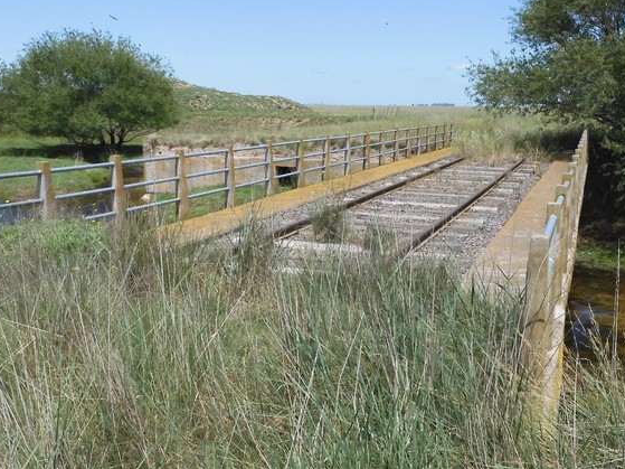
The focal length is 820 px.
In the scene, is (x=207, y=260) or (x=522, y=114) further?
(x=522, y=114)

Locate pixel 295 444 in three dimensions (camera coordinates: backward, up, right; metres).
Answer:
(-2.71, -0.70, -0.06)

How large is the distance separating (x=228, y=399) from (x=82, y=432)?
645mm

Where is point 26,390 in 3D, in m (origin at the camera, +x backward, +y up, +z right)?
(-3.24, -0.62, -1.14)

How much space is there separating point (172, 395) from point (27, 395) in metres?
0.57

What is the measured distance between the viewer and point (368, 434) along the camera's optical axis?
2613 mm

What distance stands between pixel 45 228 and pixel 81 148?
134 ft

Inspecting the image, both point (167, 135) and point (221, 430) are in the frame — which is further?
point (167, 135)

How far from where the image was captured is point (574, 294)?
677 inches

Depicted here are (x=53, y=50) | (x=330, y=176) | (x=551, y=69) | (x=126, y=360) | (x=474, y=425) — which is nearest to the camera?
(x=474, y=425)

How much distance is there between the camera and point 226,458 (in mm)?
2653

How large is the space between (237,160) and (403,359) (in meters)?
30.1

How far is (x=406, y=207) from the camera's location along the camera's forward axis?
45.2 feet

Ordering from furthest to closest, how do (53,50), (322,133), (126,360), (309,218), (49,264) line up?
(53,50)
(322,133)
(309,218)
(49,264)
(126,360)

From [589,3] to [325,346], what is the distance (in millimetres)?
25815

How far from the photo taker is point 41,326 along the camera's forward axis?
162 inches

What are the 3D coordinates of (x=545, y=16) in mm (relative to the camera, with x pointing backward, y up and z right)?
(-28146, 7441, 7945)

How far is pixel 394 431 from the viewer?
2.55m

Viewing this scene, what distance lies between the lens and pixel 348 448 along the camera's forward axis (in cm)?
254

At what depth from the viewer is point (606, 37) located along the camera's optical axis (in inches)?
993

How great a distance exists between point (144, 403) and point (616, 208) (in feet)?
85.0

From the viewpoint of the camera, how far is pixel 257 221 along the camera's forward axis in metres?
7.08

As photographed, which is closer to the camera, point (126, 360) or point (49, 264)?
point (126, 360)
